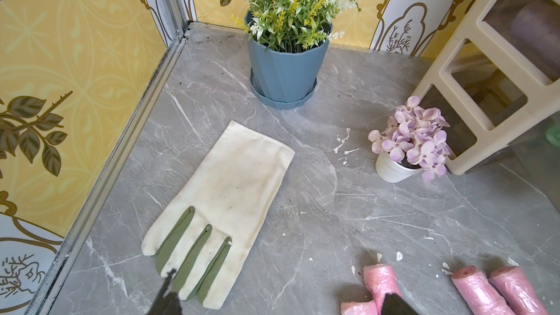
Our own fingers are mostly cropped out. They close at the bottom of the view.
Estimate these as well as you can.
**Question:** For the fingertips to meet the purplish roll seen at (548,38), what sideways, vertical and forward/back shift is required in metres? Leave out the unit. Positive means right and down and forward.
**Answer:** [+0.296, -0.102, +0.225]

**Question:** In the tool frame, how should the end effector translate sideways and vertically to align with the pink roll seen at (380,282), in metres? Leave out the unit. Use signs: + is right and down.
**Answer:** [+0.124, +0.147]

